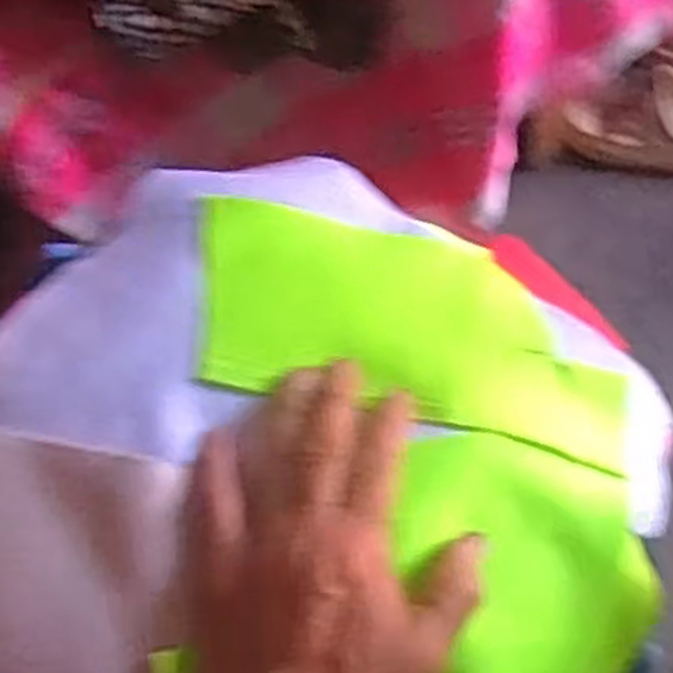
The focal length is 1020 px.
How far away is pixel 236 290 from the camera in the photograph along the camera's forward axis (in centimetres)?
47.2

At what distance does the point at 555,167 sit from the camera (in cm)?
103.6

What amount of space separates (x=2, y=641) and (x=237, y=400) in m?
0.134

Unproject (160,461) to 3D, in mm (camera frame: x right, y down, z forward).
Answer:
(-74, 53, 435)

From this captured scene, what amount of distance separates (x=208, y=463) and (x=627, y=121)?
72.6 centimetres

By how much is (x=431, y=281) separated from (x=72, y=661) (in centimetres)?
22.4

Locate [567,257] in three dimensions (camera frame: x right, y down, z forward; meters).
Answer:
(0.230, -0.079, 1.001)

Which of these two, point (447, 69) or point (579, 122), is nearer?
point (447, 69)

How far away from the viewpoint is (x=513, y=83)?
708 millimetres

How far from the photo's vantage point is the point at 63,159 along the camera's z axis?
750 mm

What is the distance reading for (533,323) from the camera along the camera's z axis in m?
0.462

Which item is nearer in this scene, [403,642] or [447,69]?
[403,642]

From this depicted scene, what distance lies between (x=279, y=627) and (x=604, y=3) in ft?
1.671

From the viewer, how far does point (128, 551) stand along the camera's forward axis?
42.4 centimetres

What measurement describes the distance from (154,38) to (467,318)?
0.948ft

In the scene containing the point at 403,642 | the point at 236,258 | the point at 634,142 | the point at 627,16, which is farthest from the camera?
the point at 634,142

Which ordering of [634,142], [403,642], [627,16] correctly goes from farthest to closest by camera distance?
1. [634,142]
2. [627,16]
3. [403,642]

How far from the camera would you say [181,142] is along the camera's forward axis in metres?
0.741

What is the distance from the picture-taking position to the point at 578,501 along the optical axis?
423mm

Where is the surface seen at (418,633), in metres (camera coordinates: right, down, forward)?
(0.031, 0.113, 0.386)

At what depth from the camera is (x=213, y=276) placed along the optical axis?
1.566ft

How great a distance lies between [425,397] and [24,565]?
17.9cm

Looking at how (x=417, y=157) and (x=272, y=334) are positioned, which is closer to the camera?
(x=272, y=334)
